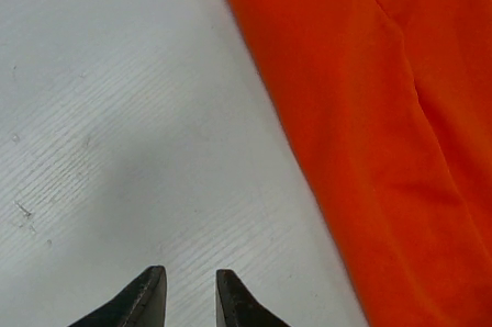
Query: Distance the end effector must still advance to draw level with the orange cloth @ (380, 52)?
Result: 19.0 cm
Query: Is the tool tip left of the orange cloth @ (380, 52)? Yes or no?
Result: Yes
